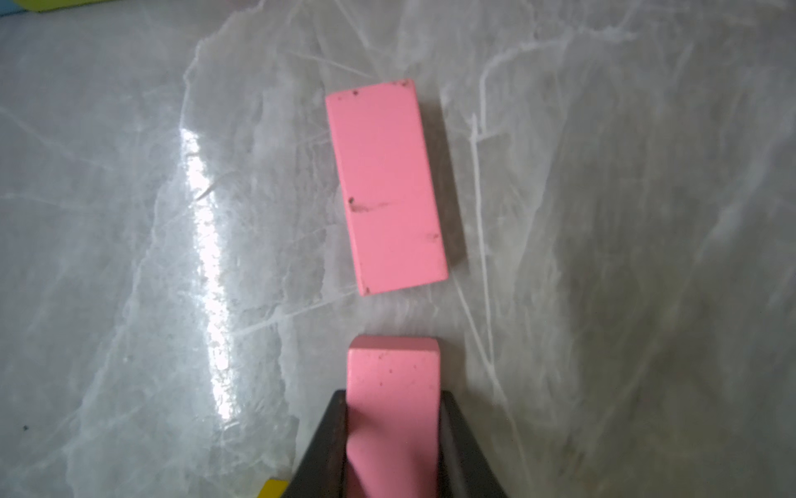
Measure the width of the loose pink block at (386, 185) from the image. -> 2.8 centimetres.
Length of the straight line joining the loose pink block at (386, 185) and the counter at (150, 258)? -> 8.9 centimetres.
